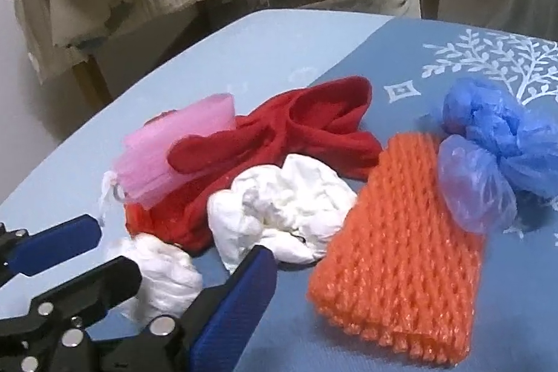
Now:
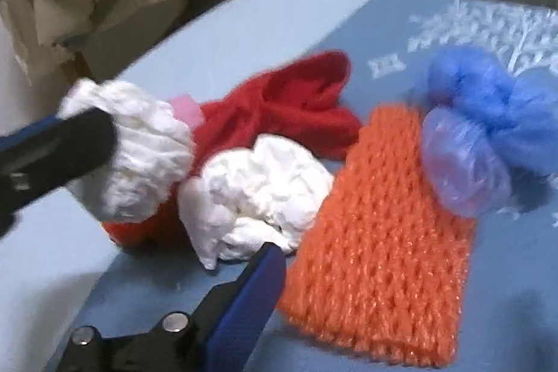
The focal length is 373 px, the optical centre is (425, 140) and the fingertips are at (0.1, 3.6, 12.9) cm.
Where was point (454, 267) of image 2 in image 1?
[467, 274]
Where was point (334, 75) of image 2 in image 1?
[356, 100]
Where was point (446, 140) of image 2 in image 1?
[460, 164]
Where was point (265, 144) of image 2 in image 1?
[293, 162]
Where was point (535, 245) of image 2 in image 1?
[539, 261]
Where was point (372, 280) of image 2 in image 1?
[395, 278]
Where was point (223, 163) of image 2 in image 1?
[253, 177]
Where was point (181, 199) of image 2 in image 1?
[211, 210]
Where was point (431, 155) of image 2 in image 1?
[446, 178]
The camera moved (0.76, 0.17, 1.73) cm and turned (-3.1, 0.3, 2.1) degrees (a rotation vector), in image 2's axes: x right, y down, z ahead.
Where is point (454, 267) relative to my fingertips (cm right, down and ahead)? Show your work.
Match in image 1: (467, 274)
Lens distortion: too large to triangulate
Depth ≈ 13.4 cm
Right of the camera ≈ 1.1 cm
Down from the camera ≈ 4.8 cm
Offset = (right, down, depth) - fingertips = (1.1, 4.8, 13.4) - (0.1, 3.6, 12.9) = (1.0, 1.2, 0.5) cm
Between the fingers? maybe
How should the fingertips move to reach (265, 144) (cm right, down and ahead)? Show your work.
Match in image 1: (293, 162)
Lens distortion: too large to triangulate
Depth ≈ 16.4 cm
Right of the camera ≈ -7.5 cm
Down from the camera ≈ 0.2 cm
Offset = (right, down, depth) - fingertips = (-7.5, 0.2, 16.4) - (0.1, 3.6, 12.9) = (-7.6, -3.4, 3.5) cm
Between the fingers? no
